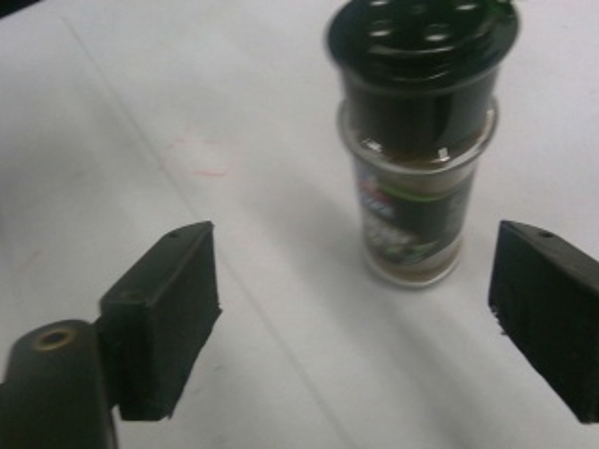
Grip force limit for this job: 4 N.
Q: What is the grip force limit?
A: The grip force limit is 4 N.
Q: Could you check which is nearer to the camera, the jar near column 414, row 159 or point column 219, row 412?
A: jar near column 414, row 159
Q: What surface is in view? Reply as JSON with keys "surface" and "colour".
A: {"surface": "flat tabletop", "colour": "white"}
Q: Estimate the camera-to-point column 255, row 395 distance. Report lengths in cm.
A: 15.3
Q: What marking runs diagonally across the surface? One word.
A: Line
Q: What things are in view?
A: Small spice jar, black gripper fingers
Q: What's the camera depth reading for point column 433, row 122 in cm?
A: 9.2
